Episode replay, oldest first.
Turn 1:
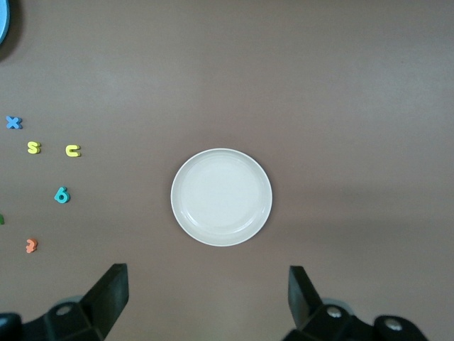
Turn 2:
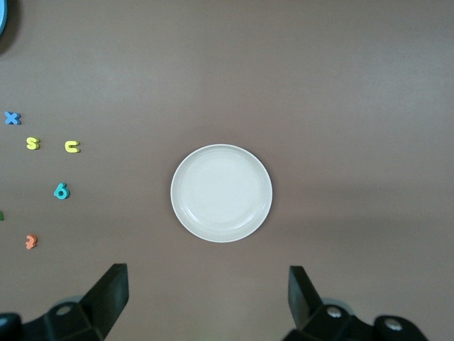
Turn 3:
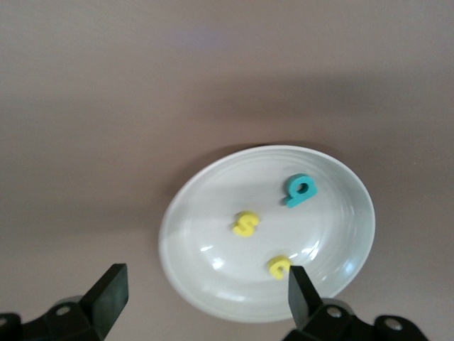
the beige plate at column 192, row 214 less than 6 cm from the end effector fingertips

No

